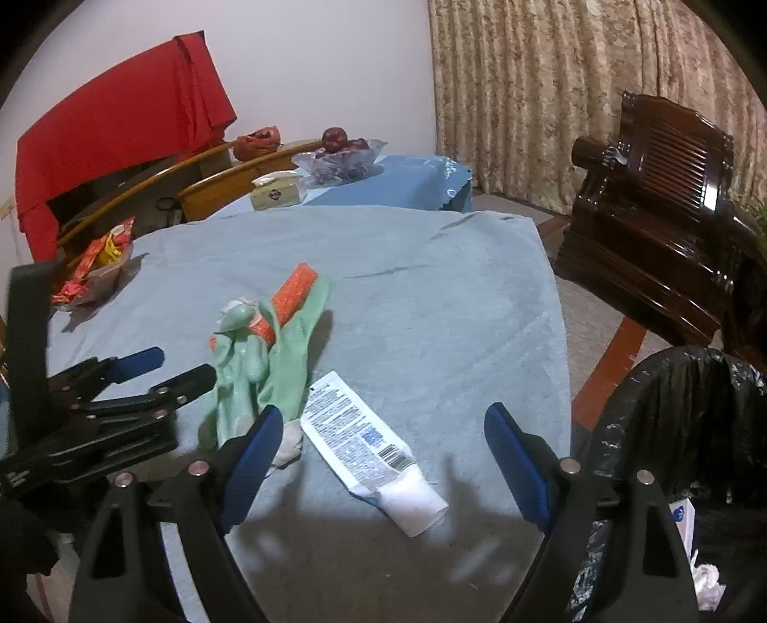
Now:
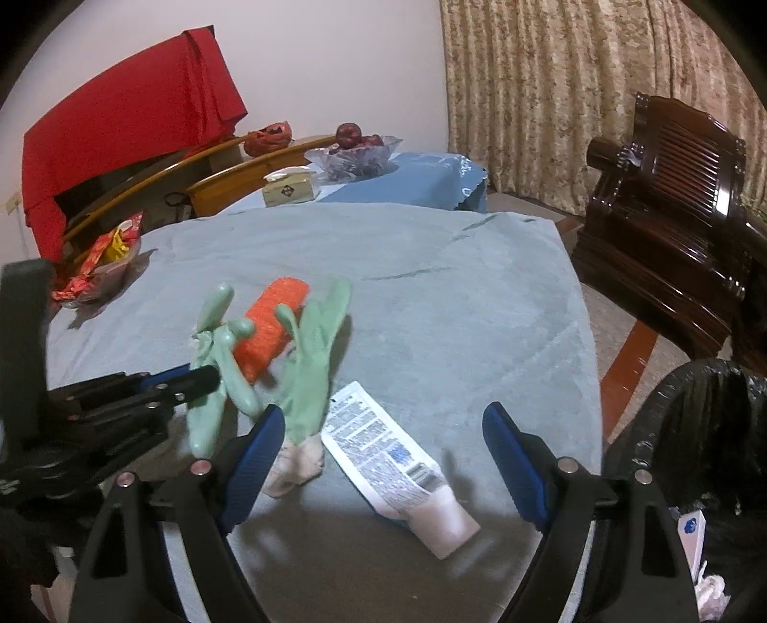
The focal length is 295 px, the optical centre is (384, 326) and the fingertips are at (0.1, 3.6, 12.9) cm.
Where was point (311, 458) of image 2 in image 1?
[290, 442]
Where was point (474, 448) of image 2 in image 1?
[446, 432]
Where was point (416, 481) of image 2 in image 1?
[386, 462]
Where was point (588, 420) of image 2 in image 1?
[557, 404]
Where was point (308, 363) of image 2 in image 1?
[288, 354]
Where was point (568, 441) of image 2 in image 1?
[536, 424]
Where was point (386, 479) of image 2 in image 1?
[359, 460]
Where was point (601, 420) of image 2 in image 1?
[570, 404]
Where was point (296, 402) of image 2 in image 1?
[276, 390]
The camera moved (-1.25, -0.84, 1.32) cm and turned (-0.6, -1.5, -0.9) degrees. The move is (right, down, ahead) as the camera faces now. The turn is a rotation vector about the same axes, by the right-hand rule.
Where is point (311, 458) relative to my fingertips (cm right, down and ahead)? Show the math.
Same point in image 1: (290, 442)
Lens distortion: too large to triangulate
Depth: about 15.7 cm
Right of the camera: about -4.3 cm
Down from the camera: about 7.8 cm
From the fingertips = (right, down, depth) - fingertips = (-4.3, 7.8, 15.7) - (0.1, 3.6, 12.9) = (-4.4, 4.2, 2.8) cm
Between the fingers? no
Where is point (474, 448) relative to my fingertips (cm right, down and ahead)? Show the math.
Same point in image 1: (446, 432)
Lens distortion: too large to triangulate
Depth: about 16.3 cm
Right of the camera: about 5.5 cm
Down from the camera: about 7.4 cm
From the fingertips = (right, down, depth) - fingertips = (5.5, 7.4, 16.3) - (0.1, 3.6, 12.9) = (5.4, 3.8, 3.4) cm
Between the fingers? no
